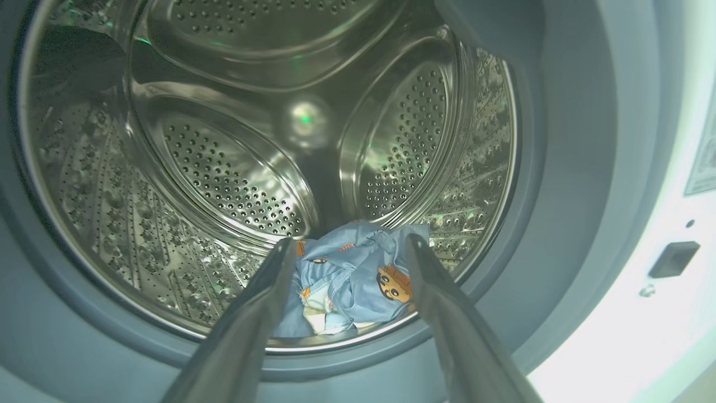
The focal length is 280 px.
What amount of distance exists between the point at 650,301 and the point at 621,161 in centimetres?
10.6

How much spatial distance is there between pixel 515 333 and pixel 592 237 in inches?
2.79

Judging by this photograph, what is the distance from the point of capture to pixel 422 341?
21.8 cm

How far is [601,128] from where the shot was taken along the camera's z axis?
9.6 centimetres

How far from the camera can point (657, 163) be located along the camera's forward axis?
0.330 feet

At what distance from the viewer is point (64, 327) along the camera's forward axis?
0.15 m

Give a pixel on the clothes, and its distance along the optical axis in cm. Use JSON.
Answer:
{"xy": [352, 280], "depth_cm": 27.7}

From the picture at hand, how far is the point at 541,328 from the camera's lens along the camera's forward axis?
0.14 meters

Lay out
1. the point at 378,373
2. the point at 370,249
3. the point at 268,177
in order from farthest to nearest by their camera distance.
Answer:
1. the point at 268,177
2. the point at 370,249
3. the point at 378,373

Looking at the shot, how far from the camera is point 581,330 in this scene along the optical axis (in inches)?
5.85

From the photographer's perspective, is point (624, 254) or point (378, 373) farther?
point (378, 373)

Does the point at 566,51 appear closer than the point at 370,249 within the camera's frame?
Yes

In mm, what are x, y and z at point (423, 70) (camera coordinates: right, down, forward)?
(93, -174, 383)

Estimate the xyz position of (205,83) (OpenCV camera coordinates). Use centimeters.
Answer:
(-20.9, -15.5, 37.9)

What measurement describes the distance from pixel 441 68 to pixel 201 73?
0.33 m

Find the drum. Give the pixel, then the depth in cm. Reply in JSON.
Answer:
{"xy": [224, 185], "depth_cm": 45.3}

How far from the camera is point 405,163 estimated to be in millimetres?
460

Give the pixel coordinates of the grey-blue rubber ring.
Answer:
(559, 167)

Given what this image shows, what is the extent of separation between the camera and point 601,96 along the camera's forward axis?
0.294ft

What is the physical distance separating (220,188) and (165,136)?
0.357 feet
